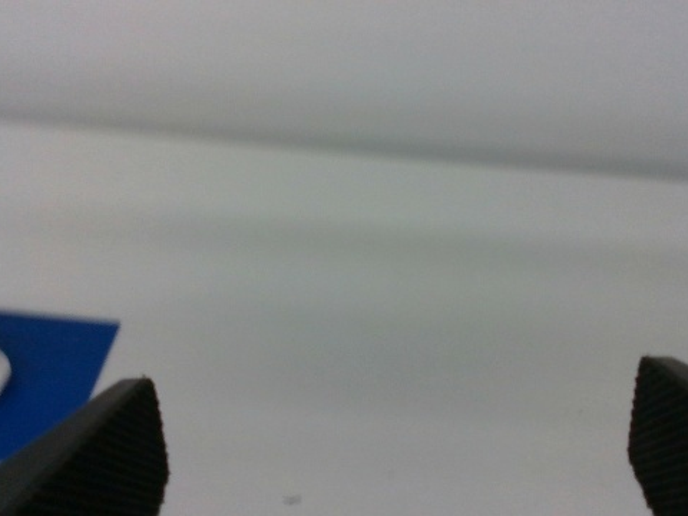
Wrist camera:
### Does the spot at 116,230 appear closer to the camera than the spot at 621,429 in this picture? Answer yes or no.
no

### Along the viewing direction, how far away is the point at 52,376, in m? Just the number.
0.400

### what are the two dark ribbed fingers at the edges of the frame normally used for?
They're for gripping and holding objects.

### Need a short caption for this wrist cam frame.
Gripper over a mostly bare white surface

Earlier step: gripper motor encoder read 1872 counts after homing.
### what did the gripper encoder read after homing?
1872 counts

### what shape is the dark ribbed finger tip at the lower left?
It's a wedge that tapers to a blunt, rounded tip.

